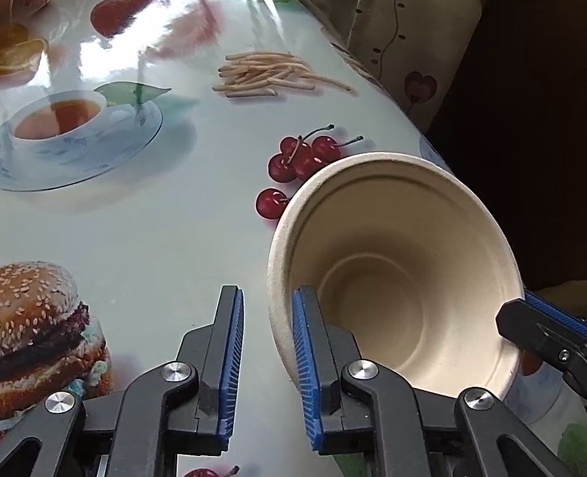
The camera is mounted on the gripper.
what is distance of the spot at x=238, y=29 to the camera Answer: 24.8 cm.
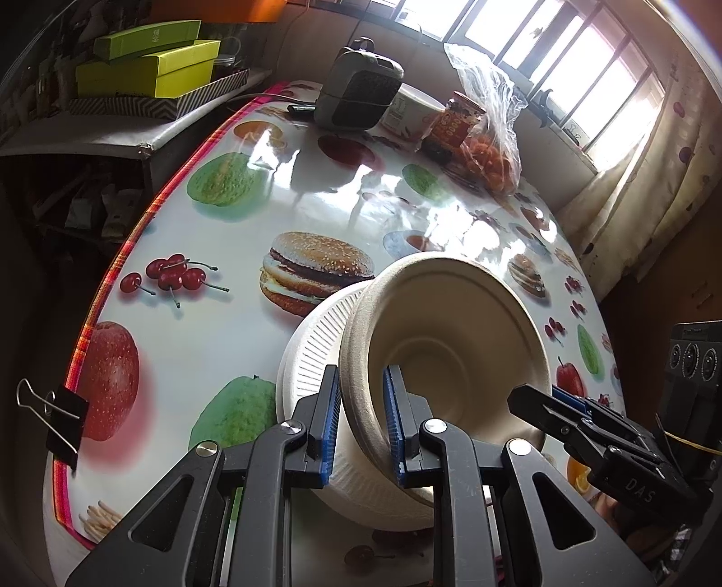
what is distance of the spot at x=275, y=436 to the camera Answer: 7.4 cm.
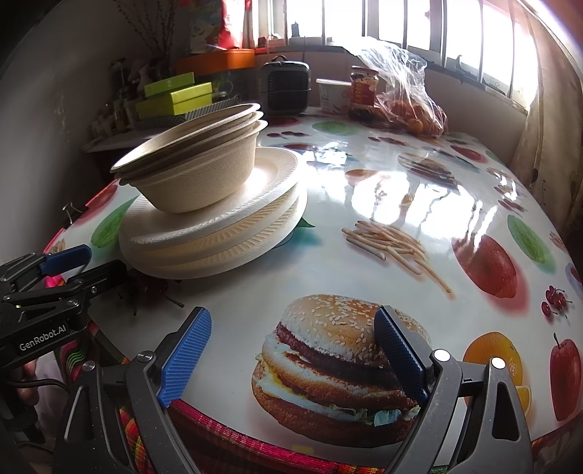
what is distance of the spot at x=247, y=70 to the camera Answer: 63.2 cm.
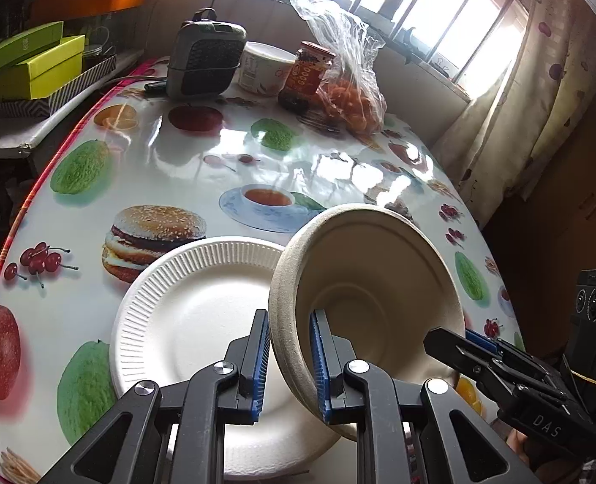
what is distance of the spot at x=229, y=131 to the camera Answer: 32.9 cm.
